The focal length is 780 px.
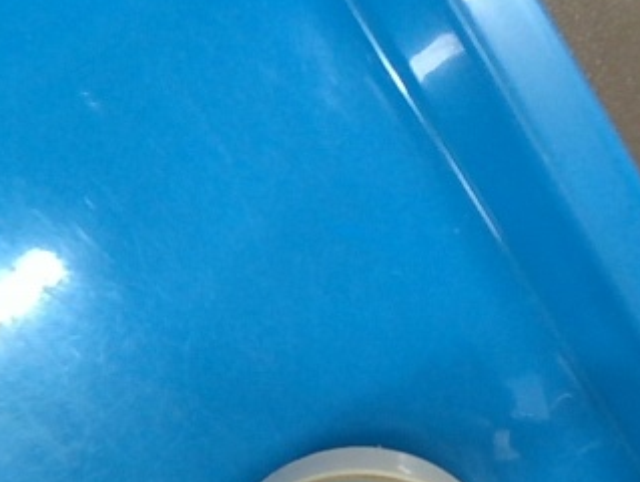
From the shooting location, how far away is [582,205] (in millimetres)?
130

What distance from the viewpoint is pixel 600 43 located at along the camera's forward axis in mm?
158

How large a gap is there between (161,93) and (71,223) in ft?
0.107

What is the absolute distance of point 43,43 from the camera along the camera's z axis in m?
0.165

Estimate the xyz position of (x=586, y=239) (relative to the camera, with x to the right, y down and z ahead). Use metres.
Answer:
(0.046, 0.000, 0.131)

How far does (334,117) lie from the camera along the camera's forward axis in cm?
16.1

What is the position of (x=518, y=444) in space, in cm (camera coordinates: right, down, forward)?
(4.3, 4.4, 16.1)

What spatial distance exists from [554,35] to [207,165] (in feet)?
0.240

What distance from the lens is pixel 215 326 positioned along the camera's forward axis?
166 mm

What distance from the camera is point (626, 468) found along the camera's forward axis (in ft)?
0.523

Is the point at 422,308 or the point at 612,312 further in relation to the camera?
the point at 422,308

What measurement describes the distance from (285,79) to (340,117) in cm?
1.3

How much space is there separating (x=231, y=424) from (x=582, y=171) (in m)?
0.090

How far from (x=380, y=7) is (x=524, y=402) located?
86mm

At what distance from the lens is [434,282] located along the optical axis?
0.161 metres

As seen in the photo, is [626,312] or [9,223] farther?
[9,223]

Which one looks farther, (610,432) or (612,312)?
(610,432)

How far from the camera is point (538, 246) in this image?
148 millimetres

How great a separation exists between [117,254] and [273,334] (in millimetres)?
36

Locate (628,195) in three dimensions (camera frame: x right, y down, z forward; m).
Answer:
(0.053, -0.008, 0.130)

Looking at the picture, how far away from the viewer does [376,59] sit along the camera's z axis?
6.29 inches
